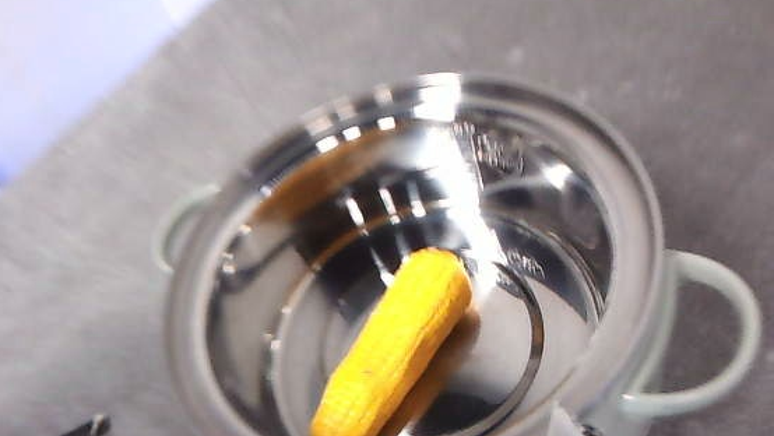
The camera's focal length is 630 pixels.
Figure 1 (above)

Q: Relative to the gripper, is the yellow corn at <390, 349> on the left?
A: no
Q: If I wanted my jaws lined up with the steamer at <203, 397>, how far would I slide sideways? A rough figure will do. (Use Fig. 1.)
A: left 63mm
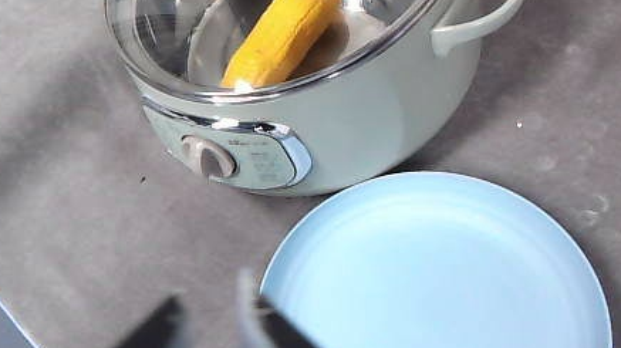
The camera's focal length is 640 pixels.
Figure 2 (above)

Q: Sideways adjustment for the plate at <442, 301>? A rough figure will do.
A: right 140mm
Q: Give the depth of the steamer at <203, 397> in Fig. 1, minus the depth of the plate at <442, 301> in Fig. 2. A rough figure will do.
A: -99mm
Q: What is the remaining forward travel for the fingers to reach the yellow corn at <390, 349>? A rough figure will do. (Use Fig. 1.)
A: roughly 180mm
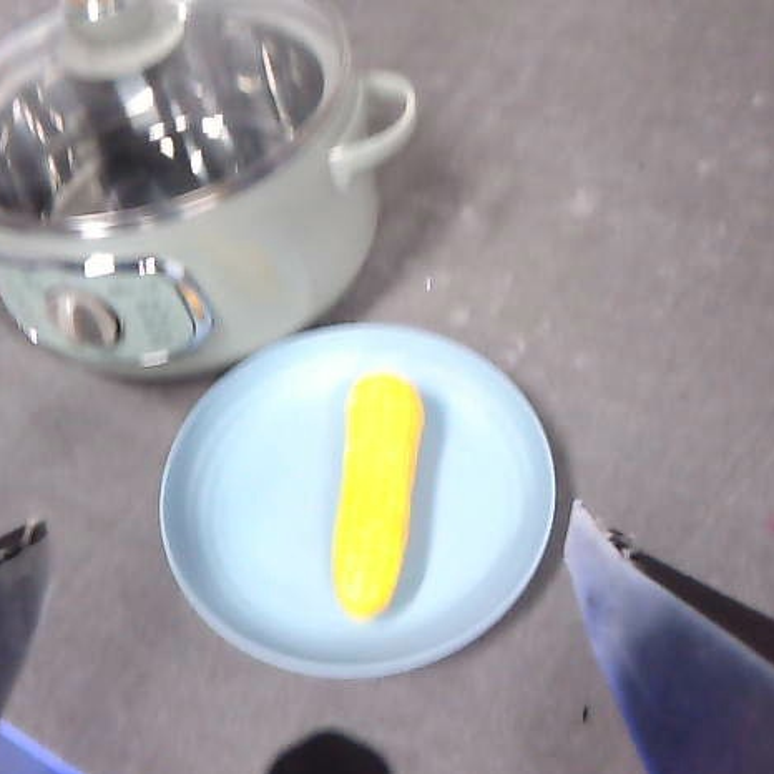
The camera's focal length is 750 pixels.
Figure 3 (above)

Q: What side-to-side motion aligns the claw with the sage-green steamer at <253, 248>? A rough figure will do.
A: left 32mm
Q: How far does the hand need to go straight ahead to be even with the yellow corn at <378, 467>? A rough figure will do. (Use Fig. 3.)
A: roughly 213mm
